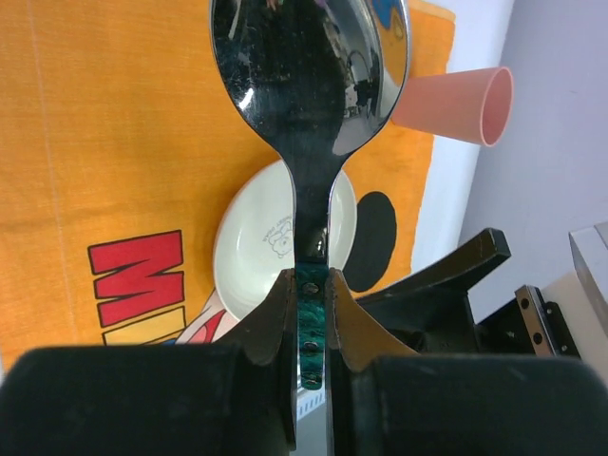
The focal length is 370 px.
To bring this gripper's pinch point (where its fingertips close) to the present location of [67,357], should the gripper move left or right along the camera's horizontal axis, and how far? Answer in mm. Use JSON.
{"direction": "left", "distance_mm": 23}

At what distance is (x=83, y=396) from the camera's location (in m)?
0.031

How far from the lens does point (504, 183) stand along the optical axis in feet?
2.474

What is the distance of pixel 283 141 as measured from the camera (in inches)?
4.46

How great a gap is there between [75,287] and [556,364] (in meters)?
0.321

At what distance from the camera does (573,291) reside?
18.3cm

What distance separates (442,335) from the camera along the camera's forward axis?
0.252 metres

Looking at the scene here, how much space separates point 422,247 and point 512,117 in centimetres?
31.9

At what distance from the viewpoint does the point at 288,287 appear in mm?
118

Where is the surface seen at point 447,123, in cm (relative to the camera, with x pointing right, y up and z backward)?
(16.2, 12.3, -43.1)

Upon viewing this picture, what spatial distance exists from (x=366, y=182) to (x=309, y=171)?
0.392 metres

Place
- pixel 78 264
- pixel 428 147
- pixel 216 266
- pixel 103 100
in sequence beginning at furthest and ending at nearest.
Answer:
pixel 428 147 → pixel 216 266 → pixel 78 264 → pixel 103 100

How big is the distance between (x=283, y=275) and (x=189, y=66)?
0.230 metres

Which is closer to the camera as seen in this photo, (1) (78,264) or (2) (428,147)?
(1) (78,264)

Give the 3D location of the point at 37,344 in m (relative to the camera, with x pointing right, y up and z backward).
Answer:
(-0.203, -0.086, -0.274)

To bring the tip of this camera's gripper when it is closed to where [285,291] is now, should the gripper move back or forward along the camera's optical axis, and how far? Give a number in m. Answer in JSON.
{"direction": "back", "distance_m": 0.035}

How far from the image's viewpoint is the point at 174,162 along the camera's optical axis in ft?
1.000

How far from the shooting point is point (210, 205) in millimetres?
341

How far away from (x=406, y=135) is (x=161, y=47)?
0.358 meters

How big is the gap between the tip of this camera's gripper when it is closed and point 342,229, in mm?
319

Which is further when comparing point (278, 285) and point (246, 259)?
point (246, 259)

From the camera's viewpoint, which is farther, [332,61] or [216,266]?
[216,266]

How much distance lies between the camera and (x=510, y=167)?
74.1cm

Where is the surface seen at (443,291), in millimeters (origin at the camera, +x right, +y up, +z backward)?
(84, -39, -231)

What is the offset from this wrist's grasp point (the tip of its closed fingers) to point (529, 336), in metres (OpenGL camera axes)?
(0.123, -0.042, -0.058)

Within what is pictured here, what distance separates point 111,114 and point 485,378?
0.294m

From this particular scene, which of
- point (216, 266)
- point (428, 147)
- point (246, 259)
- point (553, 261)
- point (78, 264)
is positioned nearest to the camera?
point (78, 264)
